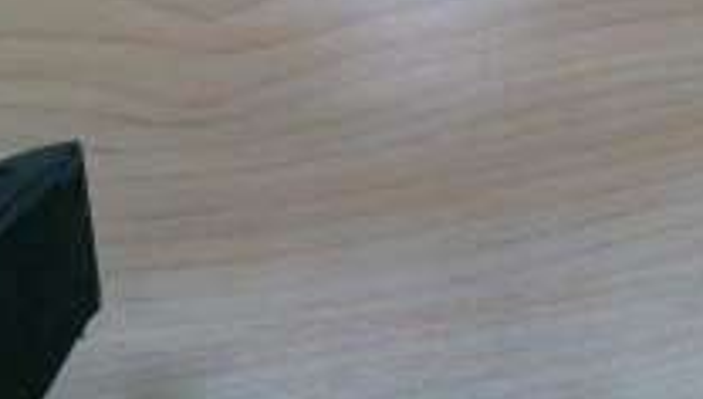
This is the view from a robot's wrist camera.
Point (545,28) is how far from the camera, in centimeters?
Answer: 16.0 centimeters
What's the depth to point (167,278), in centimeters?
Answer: 12.2 centimeters
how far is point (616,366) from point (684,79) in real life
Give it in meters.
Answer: 0.069 meters
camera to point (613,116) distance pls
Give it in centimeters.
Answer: 14.7 centimeters
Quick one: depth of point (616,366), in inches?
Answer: 4.6 inches
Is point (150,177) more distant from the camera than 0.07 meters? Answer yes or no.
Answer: yes
